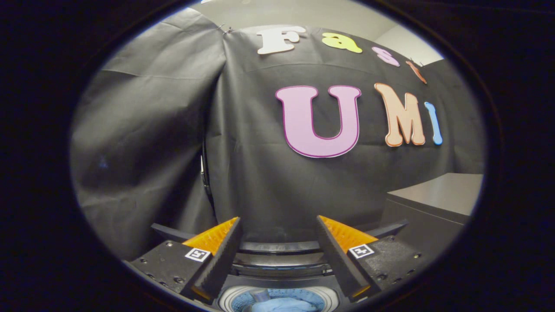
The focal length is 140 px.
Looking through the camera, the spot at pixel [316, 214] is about 447 millimeters away.
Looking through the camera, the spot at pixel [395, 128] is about 403 millimeters away.
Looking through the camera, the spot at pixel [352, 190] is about 439 millimeters away.
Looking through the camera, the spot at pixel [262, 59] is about 429 millimeters away.
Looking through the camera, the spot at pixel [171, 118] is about 273 millimeters away.
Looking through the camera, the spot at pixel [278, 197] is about 456 millimeters away.
